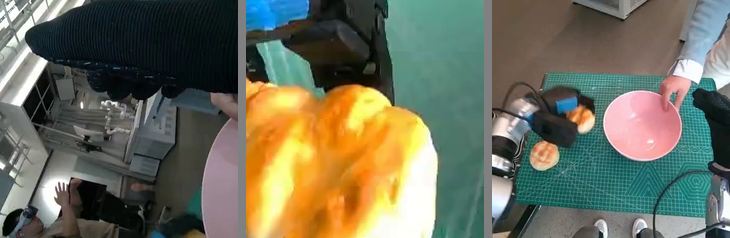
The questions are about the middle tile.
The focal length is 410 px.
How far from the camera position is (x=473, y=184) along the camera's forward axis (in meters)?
0.214

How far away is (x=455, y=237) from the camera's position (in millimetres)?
194

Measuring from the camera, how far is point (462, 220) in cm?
20.0

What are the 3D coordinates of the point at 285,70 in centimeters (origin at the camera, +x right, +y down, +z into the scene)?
(-5.6, -3.4, 28.3)

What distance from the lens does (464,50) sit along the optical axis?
294mm

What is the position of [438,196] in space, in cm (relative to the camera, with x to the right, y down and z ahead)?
(3.4, 3.7, 20.9)

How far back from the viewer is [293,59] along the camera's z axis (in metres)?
0.292

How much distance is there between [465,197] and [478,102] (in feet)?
0.226

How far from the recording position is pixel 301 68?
0.929 feet

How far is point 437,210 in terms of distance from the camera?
204 mm

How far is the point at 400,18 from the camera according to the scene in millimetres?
326

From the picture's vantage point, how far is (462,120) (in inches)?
9.67

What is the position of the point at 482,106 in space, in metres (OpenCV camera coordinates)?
(0.067, -0.008, 0.253)
